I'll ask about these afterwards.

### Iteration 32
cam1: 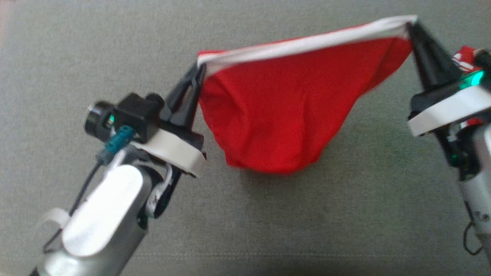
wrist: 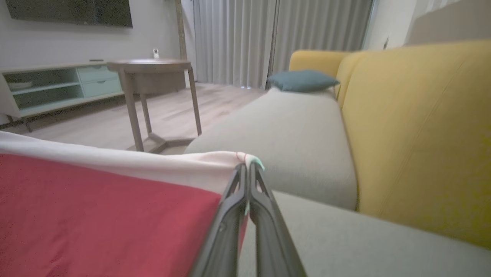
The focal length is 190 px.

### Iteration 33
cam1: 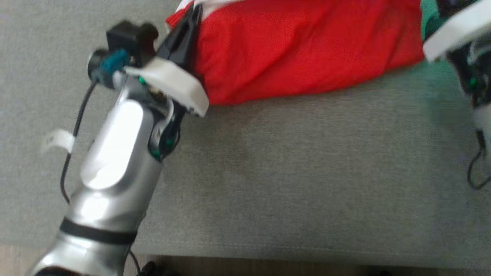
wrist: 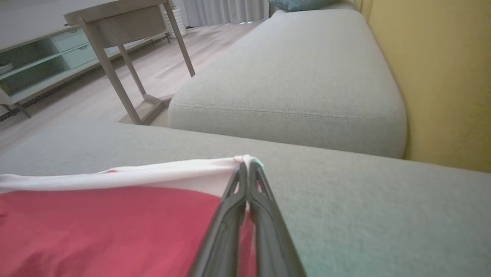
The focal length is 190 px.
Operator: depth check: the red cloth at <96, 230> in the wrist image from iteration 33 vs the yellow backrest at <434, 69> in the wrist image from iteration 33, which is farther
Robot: It would be the yellow backrest.
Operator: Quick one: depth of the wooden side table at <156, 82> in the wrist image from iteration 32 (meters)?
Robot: 1.00 m.
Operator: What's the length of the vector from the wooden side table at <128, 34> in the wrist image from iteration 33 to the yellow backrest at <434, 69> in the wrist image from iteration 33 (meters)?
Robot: About 1.04 m, straight-line.
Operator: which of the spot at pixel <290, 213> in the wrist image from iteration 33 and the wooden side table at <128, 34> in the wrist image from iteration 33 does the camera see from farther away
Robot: The wooden side table at <128, 34> in the wrist image from iteration 33 is the farther one.
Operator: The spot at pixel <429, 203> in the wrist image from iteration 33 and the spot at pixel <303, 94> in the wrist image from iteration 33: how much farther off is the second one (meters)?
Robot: Depth difference is 0.22 m.
